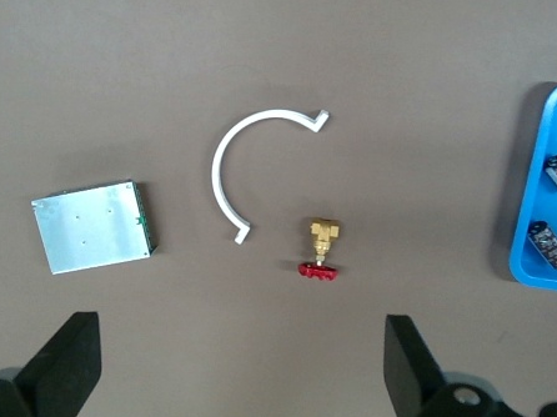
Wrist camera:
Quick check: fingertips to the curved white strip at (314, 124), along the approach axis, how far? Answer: 43.3 cm.
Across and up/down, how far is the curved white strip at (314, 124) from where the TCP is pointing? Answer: Right: 6.0 cm and up: 6.5 cm.
